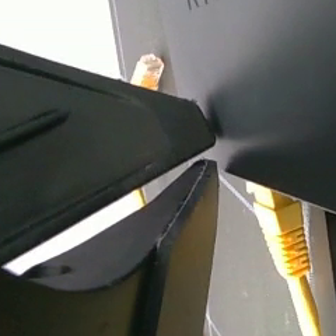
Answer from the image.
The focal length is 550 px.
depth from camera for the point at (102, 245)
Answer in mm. 92 mm
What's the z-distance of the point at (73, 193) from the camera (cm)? 13.1 cm
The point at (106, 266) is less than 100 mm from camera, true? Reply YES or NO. YES
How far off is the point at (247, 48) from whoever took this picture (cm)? 11.3 cm
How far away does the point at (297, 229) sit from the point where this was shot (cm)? 15.3 cm
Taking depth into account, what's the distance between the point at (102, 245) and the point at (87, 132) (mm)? 46 mm
